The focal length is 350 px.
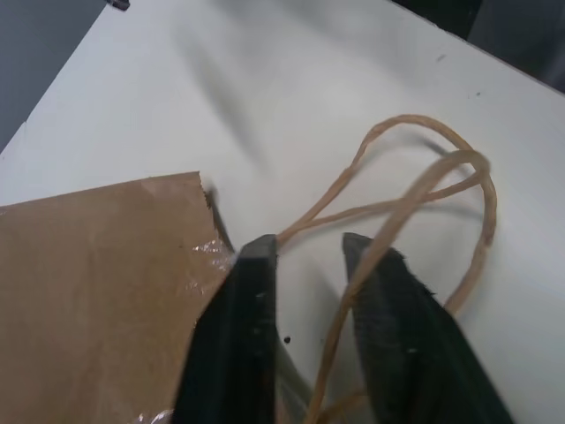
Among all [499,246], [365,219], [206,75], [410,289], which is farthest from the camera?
[206,75]

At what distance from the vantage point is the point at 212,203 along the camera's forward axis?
17.2 centimetres

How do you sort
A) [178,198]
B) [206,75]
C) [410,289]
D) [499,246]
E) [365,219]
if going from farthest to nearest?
1. [206,75]
2. [178,198]
3. [365,219]
4. [499,246]
5. [410,289]

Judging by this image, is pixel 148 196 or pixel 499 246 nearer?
pixel 499 246

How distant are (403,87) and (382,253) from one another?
9.2 cm

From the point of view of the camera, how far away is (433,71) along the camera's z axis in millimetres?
132

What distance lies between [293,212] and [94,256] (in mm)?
93

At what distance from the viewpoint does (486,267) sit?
0.099 metres

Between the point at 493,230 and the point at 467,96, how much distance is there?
52 millimetres

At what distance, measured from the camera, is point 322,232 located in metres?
0.134

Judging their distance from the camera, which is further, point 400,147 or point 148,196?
point 148,196

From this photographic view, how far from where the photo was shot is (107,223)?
6.36 inches

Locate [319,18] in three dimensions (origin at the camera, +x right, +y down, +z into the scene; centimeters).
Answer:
(1.9, -10.0, 17.7)

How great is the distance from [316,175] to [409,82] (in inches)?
2.07

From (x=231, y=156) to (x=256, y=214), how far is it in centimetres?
4.2

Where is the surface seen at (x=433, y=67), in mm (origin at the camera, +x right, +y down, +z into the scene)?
(59, -56, 133)

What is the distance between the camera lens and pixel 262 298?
2.78 inches

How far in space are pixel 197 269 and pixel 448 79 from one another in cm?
12.6

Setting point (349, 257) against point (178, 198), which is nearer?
point (349, 257)

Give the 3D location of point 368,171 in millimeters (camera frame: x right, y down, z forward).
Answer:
(33, -16, 131)

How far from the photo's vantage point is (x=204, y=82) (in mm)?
222

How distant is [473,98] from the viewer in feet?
0.398

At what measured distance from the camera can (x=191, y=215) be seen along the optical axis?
158mm
